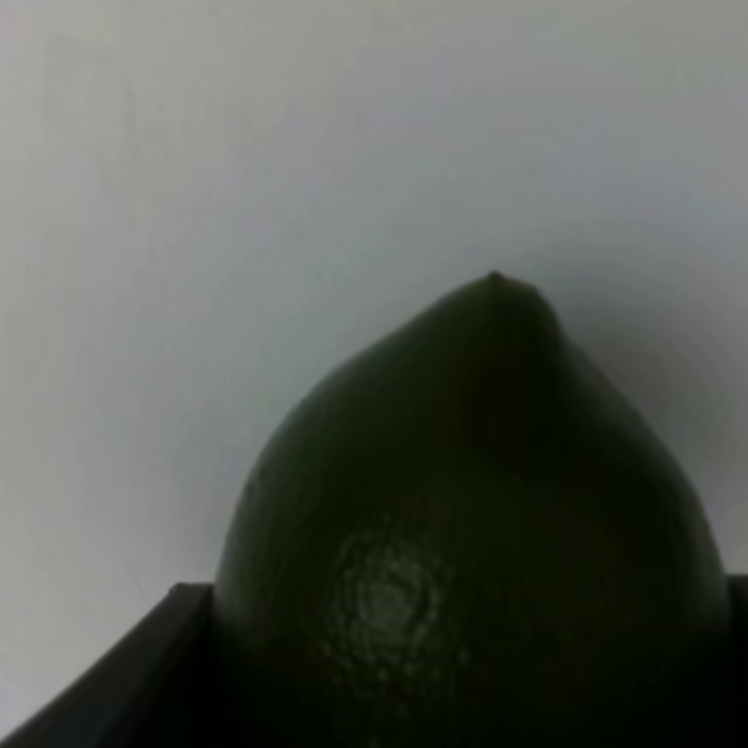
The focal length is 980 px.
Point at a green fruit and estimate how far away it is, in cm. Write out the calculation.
Pixel: (470, 564)
Opposite edges: (268, 721), (662, 449)
Size in the image = √((662 - 268)² + (721 - 449)²) = 479 px
Physical size ≈ 4.6 cm
Distance = focal length · physical size / size in the image = 980 · 4.6 / 479 = 9.4 cm
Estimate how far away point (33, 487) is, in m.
0.16
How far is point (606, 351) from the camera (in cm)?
15.2
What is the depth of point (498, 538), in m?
0.09
